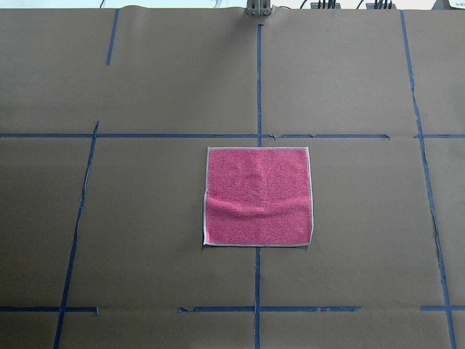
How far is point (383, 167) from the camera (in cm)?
86.9
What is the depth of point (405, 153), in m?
0.889
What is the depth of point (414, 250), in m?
0.798
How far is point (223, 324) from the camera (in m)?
0.742
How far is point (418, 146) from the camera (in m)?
0.890
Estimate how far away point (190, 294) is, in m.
0.764
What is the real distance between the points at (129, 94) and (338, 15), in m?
0.614
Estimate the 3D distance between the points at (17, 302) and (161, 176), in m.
0.388
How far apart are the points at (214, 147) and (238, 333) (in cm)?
41.8
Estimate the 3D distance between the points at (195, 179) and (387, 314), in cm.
51.1
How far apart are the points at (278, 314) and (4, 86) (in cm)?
88.7
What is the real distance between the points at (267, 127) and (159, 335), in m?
0.521
